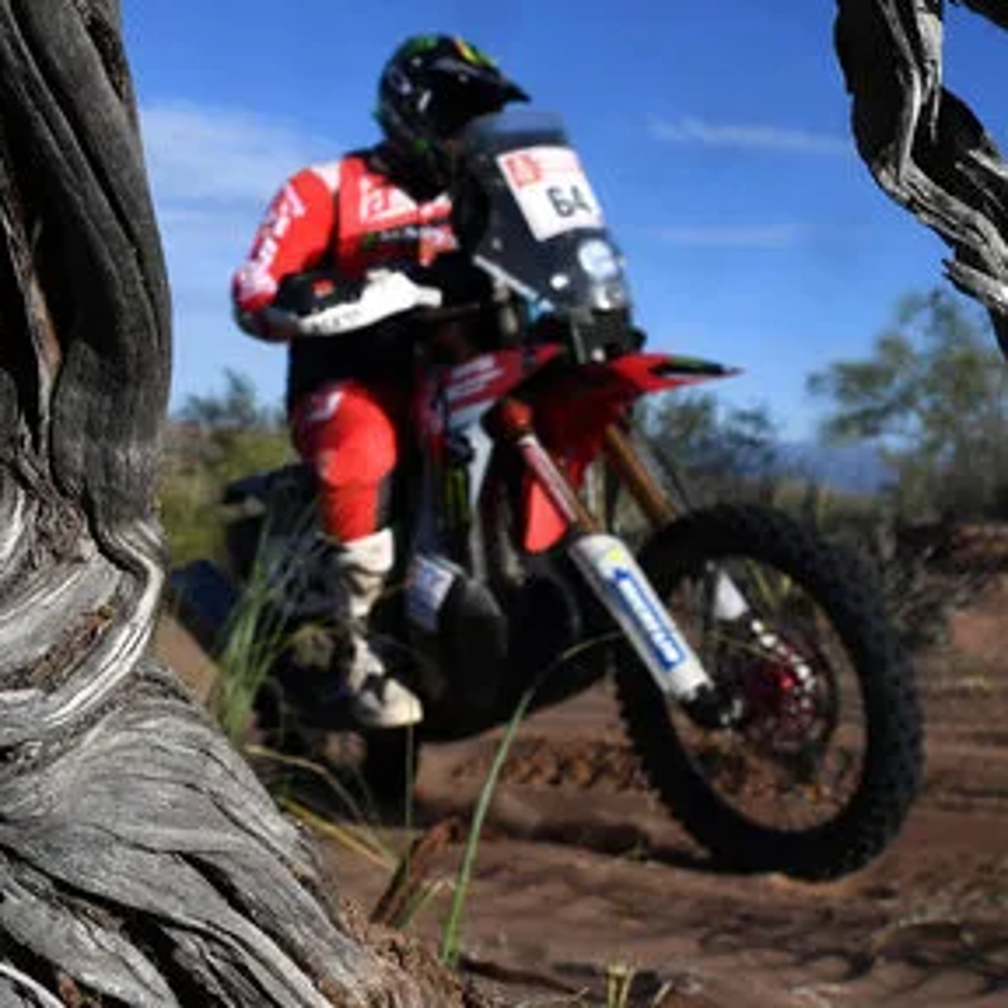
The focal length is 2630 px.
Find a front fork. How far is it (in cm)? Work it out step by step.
Location: (617, 561)
Endpoints: (516, 400), (719, 726)
Span in pixels = sqrt((719 - 516)**2 + (726 - 400)**2) = 384 px
Physical span ~ 71.0 cm
Distance = focal length * physical span / span in pixels = 2630 * 71.0 / 384 = 486.3 cm
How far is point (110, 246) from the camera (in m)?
2.698
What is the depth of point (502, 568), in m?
5.176
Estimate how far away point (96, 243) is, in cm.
269.4
